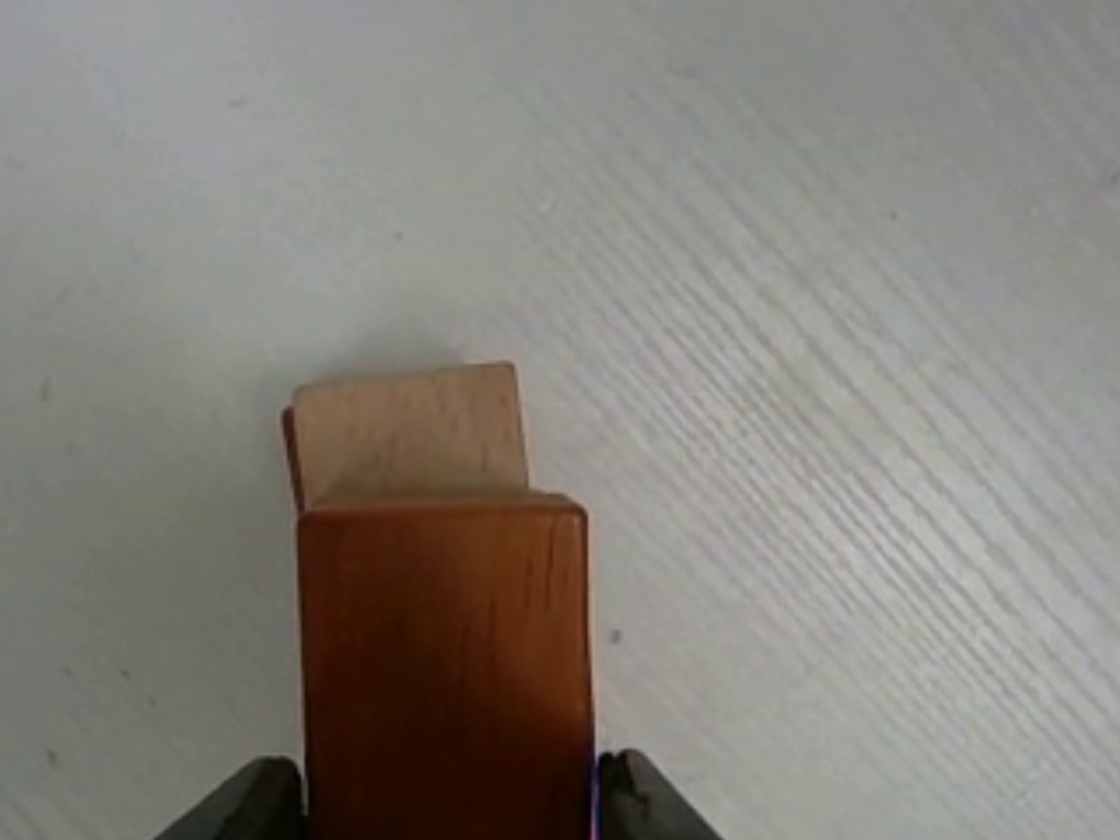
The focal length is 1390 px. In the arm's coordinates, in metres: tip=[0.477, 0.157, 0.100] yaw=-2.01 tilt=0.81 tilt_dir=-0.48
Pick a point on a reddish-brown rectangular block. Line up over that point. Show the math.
Reddish-brown rectangular block: at (446, 610)
Spot straight below the gripper: (448, 772)
Error right in the image: about 0.000 m
Error up in the image: about 0.018 m
Image right, in the arm's axes = (cos(yaw), sin(yaw)) = (cos(-2.01), sin(-2.01)) = (-0.425, -0.905)
Image up, in the arm's axes = (-sin(yaw), cos(yaw)) = (0.905, -0.425)
Move = error right * image right + error up * image up = 0.000 * (-0.425, -0.905) + 0.018 * (0.905, -0.425) = (0.016, -0.008) m
Goal = tip + move = (0.477, 0.157) + (0.016, -0.008) = (0.493, 0.149) m
Distance to move = sqrt(0.016^2 + (-0.008)^2) = 0.018 m
Lined up to begin with (within 0.02 m)? 0.018 < 0.02, so yes
